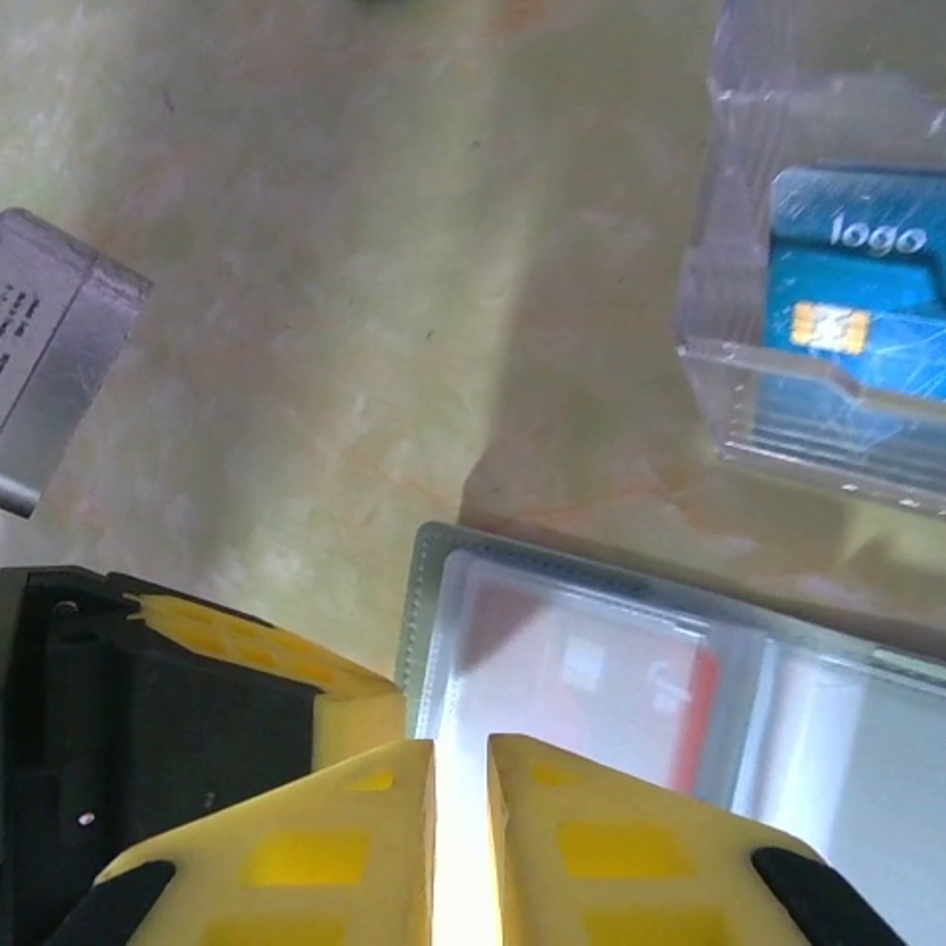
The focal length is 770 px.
- Hit the blue card seen at (935, 296) sideways toward the farthest side edge of the frame. Which way is that, right or left?
(a) left (b) right
- (a)
- Stretching a string straight from the camera to each, which of the blue card seen at (935, 296) or the red card seen at (600, 680) needs less string?
(a) the red card (b) the blue card
- (b)
- With a dark bar growing down from the image's top, would the blue card seen at (935, 296) stay uncovered longer than the red card seen at (600, 680)?
(a) no (b) yes
- (a)
- To find the blue card seen at (935, 296) in a copy of this photo flipped top-to-bottom, should you look on the right or left?
(a) right (b) left
- (a)
